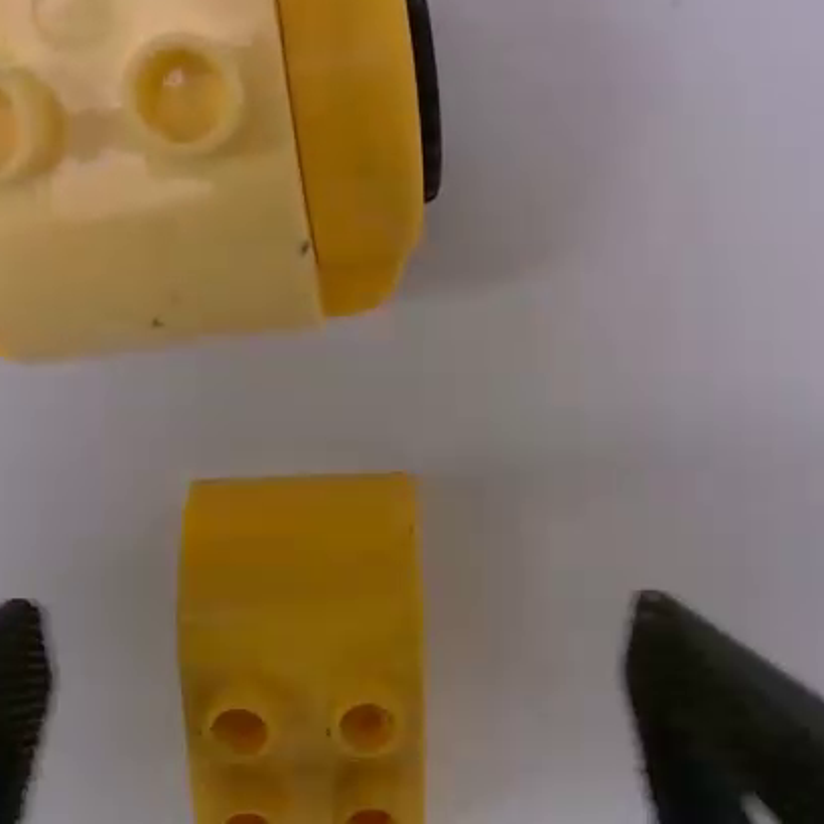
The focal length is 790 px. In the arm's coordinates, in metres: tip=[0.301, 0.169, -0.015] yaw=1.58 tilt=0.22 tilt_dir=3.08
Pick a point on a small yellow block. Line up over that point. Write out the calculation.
Small yellow block: pixel (301, 553)
Where the gripper would land: (334, 639)
Gap right in the picture ≈ -0.004 m
Gap up in the picture ≈ 0.008 m
Picture right, in the arm's axes = (cos(yaw), sin(yaw)) = (cos(1.58), sin(1.58)) = (-0.009, 1.000)
Picture up, in the arm's axes = (-sin(yaw), cos(yaw)) = (-1.000, -0.009)
Move = gap right · picture right + gap up · picture up = -0.004 · (-0.009, 1.000) + 0.008 · (-1.000, -0.009) = (-0.008, -0.004) m
New position = tip + move = (0.301, 0.169) + (-0.008, -0.004) = (0.293, 0.165) m
Length of the move = √((-0.008)² + (-0.004)²) = 0.009 m
Already lined up (within 0.02 m)? 0.009 < 0.02, so yes
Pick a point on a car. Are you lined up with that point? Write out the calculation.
Car: pixel (123, 240)
Where the gripper would land: (334, 639)
Gap right in the picture ≈ -0.018 m
Gap up in the picture ≈ 0.049 m
Picture right, in the arm's axes = (cos(yaw), sin(yaw)) = (cos(1.58), sin(1.58)) = (-0.009, 1.000)
Picture up, in the arm's axes = (-sin(yaw), cos(yaw)) = (-1.000, -0.009)
Move = gap right · picture right + gap up · picture up = -0.018 · (-0.009, 1.000) + 0.049 · (-1.000, -0.009) = (-0.049, -0.018) m
New position = tip + move = (0.301, 0.169) + (-0.049, -0.018) = (0.252, 0.151) m
Length of the move = √((-0.049)² + (-0.018)²) = 0.052 m
Lined up (within 0.02 m)? 0.052 ≥ 0.02, so no
